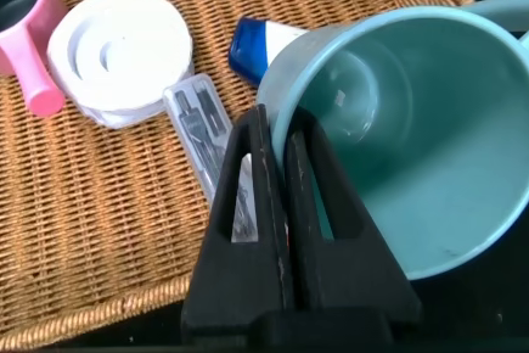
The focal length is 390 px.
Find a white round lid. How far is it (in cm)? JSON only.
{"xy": [122, 49], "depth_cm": 29.6}
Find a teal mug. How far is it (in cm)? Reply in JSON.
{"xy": [431, 134], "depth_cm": 16.1}
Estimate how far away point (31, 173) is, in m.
0.290
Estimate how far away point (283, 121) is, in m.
0.111
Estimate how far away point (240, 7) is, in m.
0.344
